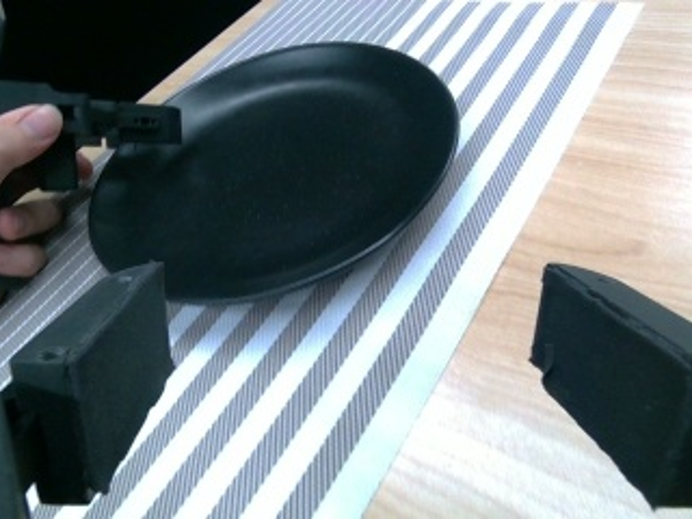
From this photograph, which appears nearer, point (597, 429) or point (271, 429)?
point (597, 429)

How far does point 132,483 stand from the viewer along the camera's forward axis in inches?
7.16

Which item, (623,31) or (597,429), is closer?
(597,429)

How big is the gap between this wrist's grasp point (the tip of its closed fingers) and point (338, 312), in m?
0.10

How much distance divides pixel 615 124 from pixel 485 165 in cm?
6.9

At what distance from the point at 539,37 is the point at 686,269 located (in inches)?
7.58

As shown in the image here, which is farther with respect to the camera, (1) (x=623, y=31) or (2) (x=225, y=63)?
(2) (x=225, y=63)

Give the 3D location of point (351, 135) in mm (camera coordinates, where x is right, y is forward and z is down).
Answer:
(3, 280, -74)

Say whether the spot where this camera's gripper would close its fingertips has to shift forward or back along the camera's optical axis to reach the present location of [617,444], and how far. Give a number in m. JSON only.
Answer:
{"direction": "back", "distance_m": 0.034}

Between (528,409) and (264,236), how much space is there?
144 mm

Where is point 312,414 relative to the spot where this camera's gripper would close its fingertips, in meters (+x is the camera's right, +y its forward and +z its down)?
(-0.014, 0.073, 0.053)

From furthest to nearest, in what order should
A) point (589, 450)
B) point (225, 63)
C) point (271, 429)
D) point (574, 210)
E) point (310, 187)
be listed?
point (225, 63), point (310, 187), point (574, 210), point (271, 429), point (589, 450)

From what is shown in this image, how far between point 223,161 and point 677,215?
0.24 meters

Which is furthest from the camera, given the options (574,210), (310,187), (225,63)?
(225,63)

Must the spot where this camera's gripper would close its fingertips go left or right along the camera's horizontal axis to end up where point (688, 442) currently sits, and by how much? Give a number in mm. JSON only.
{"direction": "right", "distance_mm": 46}

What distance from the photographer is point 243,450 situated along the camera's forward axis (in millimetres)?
182

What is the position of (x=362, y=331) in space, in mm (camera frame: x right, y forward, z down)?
(7, 204, 31)

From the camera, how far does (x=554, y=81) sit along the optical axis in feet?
0.93

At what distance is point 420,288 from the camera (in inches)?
8.37

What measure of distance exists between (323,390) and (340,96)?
193 millimetres

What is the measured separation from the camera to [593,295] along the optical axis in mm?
83

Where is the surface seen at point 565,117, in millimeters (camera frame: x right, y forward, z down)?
(118, 263, -77)

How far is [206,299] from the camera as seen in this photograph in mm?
198

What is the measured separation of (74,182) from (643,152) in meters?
0.30

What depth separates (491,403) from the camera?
0.576ft

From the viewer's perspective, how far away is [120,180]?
10.94 inches

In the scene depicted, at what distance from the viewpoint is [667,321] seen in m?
0.07
